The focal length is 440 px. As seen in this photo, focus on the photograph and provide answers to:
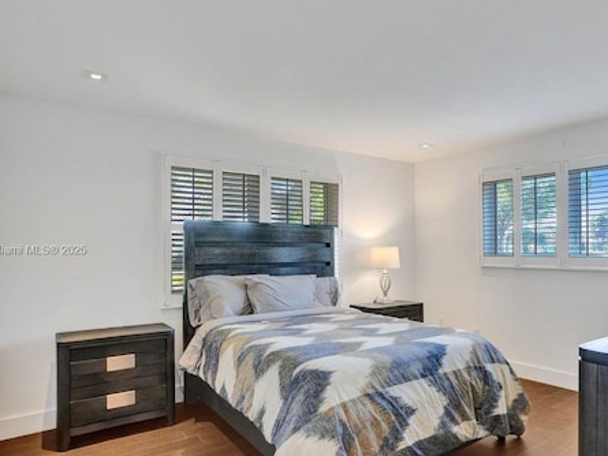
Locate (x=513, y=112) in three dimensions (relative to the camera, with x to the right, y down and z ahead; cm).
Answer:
(171, -94, 350)

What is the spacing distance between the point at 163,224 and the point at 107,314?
84 centimetres

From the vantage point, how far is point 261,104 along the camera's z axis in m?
3.50

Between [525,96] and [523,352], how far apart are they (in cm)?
250

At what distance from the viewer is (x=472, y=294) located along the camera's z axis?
467cm

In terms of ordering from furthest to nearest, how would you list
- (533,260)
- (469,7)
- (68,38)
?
(533,260)
(68,38)
(469,7)

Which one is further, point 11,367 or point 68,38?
point 11,367

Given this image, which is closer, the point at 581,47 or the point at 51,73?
the point at 581,47

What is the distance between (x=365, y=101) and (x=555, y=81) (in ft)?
4.32

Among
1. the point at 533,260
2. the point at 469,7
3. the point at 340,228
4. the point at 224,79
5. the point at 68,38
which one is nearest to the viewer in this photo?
the point at 469,7

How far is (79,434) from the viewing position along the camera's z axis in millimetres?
3198

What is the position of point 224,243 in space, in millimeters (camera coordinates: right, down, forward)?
(-697, 148, 4099)

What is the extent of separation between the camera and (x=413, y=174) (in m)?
5.52

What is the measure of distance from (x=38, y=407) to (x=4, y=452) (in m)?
0.39

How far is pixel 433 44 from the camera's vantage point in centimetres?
243

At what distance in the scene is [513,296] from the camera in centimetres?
427

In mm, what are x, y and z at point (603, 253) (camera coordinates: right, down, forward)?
(2589, 216, 3564)

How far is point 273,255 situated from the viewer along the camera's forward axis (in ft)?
14.2

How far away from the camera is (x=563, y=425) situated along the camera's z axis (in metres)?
2.97

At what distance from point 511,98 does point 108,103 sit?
303 cm

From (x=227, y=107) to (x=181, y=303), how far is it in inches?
66.4

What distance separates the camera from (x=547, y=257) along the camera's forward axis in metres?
3.99

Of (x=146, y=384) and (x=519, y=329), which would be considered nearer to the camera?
(x=146, y=384)
